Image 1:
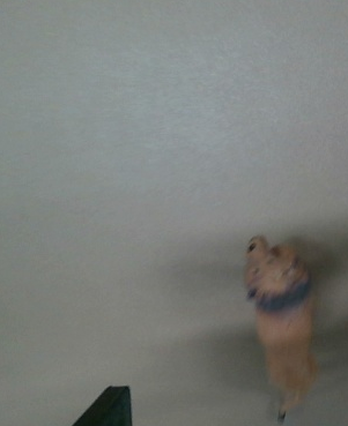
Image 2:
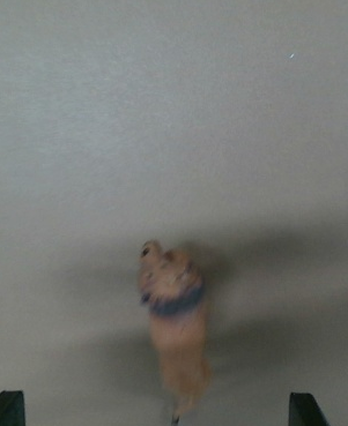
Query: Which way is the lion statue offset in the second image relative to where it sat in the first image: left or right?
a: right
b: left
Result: b
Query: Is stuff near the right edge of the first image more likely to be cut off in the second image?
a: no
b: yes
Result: a
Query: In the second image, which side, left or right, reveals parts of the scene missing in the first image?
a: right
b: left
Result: a
